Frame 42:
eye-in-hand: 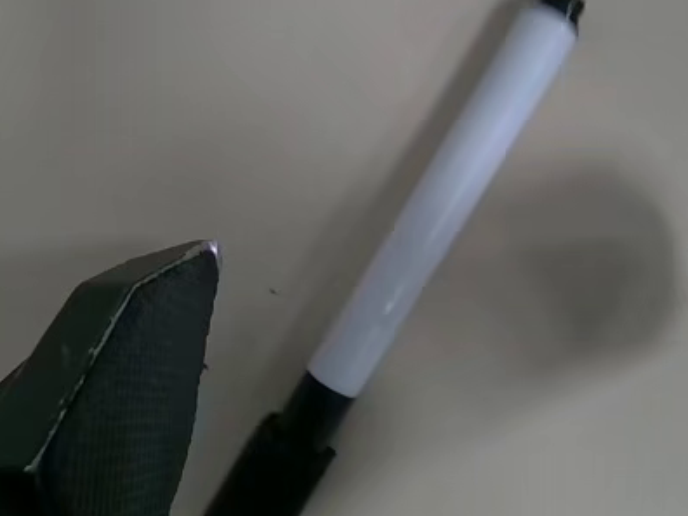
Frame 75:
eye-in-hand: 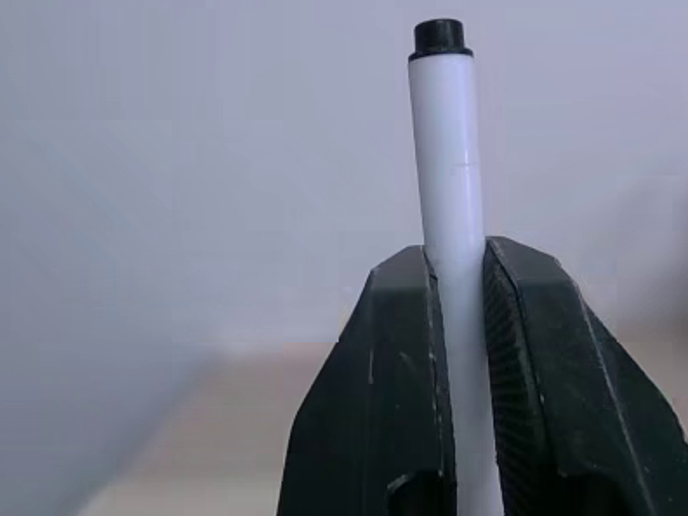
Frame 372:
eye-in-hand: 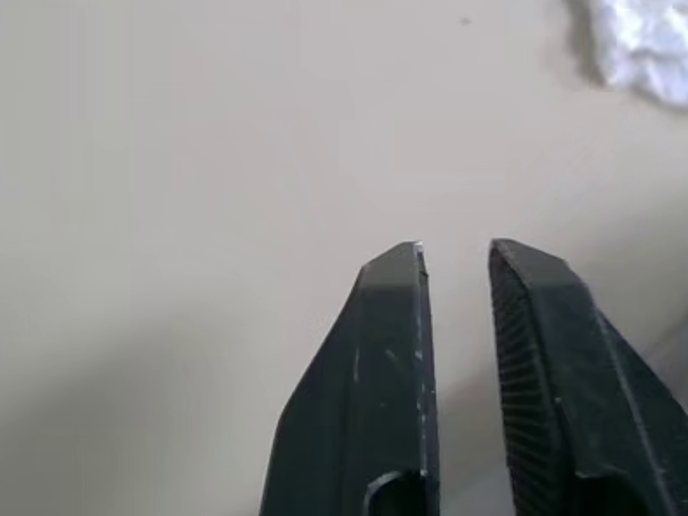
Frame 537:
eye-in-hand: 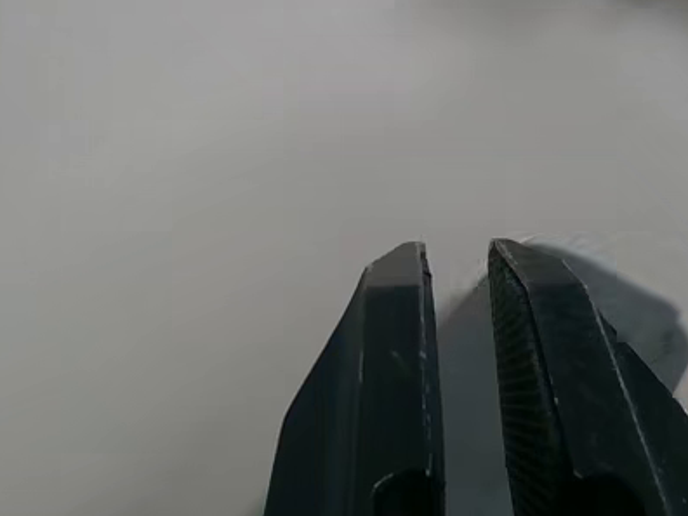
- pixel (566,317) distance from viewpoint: 7.2 centimetres.
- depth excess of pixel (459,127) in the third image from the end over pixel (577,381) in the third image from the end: 3.0 centimetres.
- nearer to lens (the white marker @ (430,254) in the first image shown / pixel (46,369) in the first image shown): Pixel (46,369) in the first image shown.
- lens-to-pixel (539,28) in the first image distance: 10.3 centimetres.
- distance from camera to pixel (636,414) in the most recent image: 6.3 centimetres.
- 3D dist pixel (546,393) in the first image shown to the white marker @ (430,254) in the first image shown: 2.9 centimetres.
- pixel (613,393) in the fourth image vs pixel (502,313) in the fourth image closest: Pixel (613,393) in the fourth image.
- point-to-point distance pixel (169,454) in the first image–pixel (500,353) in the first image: 5.3 centimetres.
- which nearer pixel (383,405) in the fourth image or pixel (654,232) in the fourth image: Pixel (383,405) in the fourth image.
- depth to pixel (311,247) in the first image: 11.2 centimetres.
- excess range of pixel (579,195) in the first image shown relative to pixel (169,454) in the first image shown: 2.4 centimetres.
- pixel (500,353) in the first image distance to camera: 11.0 centimetres.
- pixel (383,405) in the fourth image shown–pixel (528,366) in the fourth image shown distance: 1.6 centimetres.
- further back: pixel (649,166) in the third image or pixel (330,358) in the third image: Pixel (649,166) in the third image.
